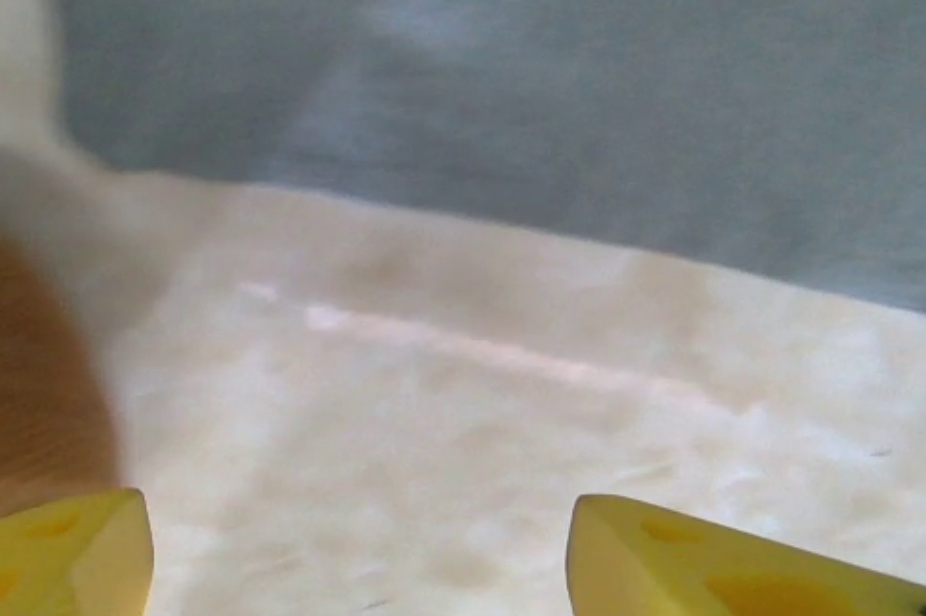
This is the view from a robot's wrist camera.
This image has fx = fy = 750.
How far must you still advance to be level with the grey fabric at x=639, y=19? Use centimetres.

10.6

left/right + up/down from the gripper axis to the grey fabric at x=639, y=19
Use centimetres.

6.3 right; 4.6 up

